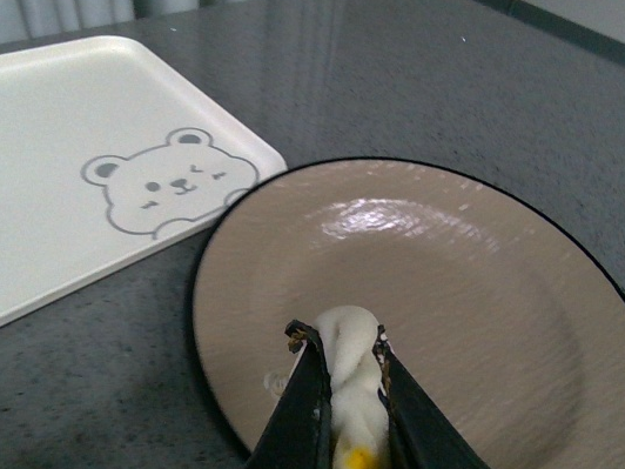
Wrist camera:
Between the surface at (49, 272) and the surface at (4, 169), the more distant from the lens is the surface at (4, 169).
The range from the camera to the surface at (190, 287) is 0.21 m.
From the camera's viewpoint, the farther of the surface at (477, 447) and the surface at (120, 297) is the surface at (120, 297).
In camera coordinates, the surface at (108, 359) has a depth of 0.23 m.
